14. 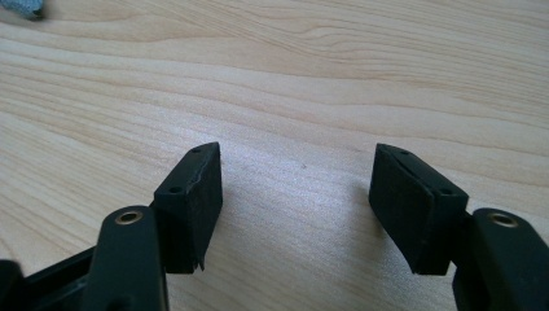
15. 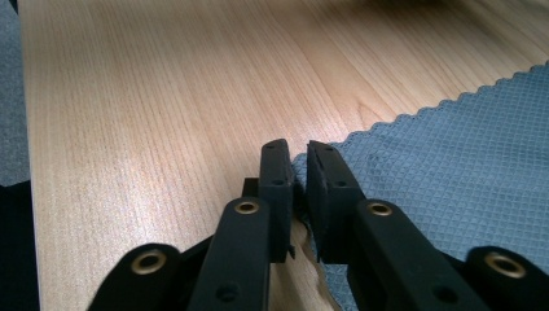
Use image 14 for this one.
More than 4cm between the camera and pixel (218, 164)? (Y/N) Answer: Y
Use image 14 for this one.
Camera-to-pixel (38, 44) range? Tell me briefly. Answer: Looking through the camera, pixel (38, 44) is about 14.8cm away.
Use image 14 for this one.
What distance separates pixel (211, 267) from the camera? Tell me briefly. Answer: Pixel (211, 267) is at a depth of 9.4cm.
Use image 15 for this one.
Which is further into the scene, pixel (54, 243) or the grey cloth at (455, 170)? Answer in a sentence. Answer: Of pixel (54, 243) and the grey cloth at (455, 170), the one with the larger depth is the grey cloth at (455, 170).
